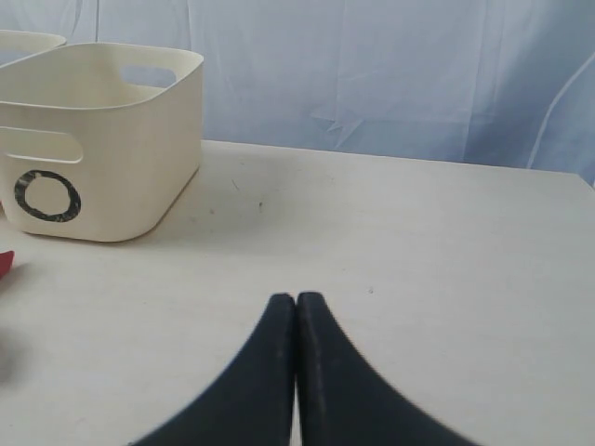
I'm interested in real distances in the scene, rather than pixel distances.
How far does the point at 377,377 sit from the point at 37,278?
404mm

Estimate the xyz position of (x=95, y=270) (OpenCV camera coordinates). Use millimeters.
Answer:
(-182, 61, 418)

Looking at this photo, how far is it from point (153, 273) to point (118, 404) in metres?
0.136

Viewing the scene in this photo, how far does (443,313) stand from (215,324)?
196 millimetres

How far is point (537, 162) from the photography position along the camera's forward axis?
802 millimetres

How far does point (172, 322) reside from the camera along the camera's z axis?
1.216 feet

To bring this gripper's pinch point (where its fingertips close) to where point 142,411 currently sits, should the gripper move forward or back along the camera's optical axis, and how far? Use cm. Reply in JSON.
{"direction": "forward", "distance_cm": 18.2}

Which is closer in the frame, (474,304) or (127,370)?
(127,370)

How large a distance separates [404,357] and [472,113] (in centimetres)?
53.1

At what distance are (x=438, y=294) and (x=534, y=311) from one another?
0.082 meters

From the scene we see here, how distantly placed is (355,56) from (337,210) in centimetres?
31.1

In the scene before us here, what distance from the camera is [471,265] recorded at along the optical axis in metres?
0.465

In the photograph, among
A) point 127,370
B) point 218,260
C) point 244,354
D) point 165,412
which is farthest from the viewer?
point 218,260

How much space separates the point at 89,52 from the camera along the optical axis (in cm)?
59.3

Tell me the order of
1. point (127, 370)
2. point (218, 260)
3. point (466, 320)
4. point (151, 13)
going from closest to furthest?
point (127, 370)
point (466, 320)
point (218, 260)
point (151, 13)

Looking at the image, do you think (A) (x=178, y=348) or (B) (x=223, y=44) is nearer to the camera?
(A) (x=178, y=348)

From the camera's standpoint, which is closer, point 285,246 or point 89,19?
point 285,246

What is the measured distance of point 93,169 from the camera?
1.352 ft

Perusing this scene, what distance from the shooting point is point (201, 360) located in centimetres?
34.0

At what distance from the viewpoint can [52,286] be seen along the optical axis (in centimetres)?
39.6

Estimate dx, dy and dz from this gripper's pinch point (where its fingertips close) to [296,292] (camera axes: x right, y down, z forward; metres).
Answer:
(0.001, 0.048, 0.292)

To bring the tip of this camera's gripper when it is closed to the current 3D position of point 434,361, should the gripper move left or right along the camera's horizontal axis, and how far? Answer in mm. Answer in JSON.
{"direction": "right", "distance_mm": 106}

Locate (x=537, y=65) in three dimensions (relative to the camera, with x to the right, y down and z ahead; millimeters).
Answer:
(370, -212, 708)

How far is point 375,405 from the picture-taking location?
0.224ft

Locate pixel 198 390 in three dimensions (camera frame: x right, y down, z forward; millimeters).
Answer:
(-67, 129, 318)

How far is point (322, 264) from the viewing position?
1.480 ft

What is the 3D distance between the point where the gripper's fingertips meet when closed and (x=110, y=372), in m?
0.259
